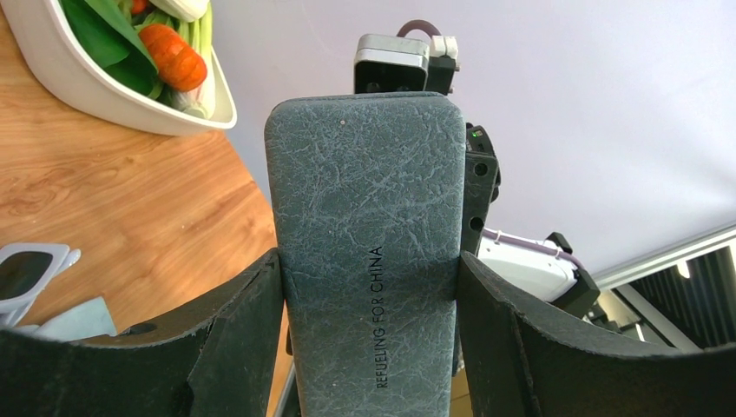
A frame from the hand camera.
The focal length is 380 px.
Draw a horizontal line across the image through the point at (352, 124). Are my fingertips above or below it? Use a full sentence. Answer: In the image, the fingertips are below the point at (352, 124).
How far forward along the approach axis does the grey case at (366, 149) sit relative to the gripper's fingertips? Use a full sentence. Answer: Measured along the approach axis, the fingertips are short of the grey case at (366, 149) by 0.006 meters.
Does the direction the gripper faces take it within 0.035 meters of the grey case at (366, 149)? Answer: No
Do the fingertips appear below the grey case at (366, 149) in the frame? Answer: Yes.
